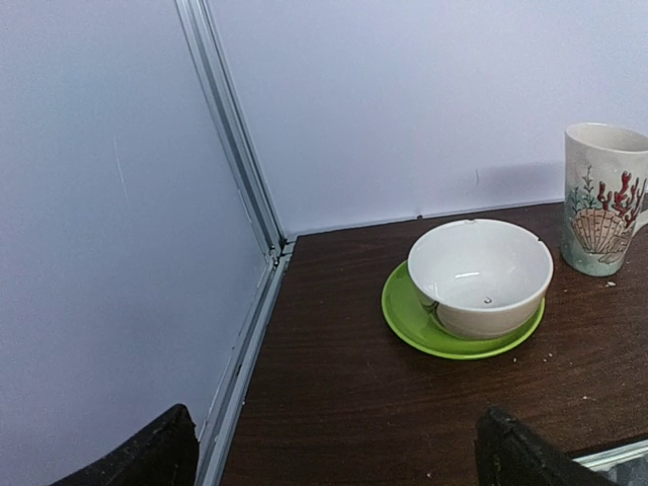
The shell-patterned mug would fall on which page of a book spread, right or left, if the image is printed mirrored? left
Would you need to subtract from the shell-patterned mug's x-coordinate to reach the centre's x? yes
